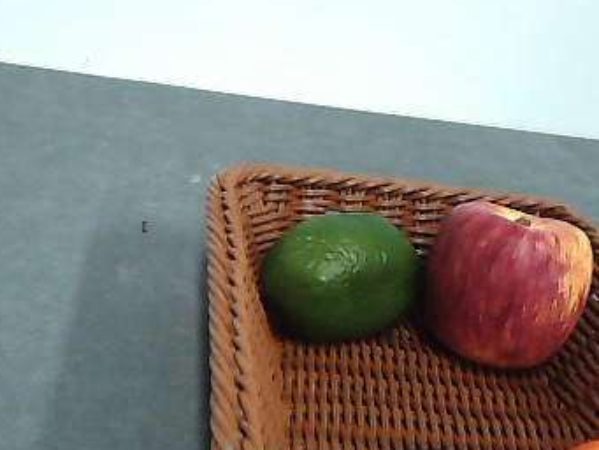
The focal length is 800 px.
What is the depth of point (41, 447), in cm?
30.2
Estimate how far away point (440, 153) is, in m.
0.668
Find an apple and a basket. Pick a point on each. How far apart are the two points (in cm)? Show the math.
Apple: at (510, 273), depth ≈ 33.6 cm
Basket: at (310, 410), depth ≈ 32.7 cm
Difference across the image ≈ 10.2 cm
Depth difference = 33.6 - 32.7 = 0.9 cm
Straight-line distance = sqrt(difference across the image^2 + depth difference^2) = sqrt(10.2^2 + 0.9^2) = 10.2 cm
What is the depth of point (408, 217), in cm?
41.4
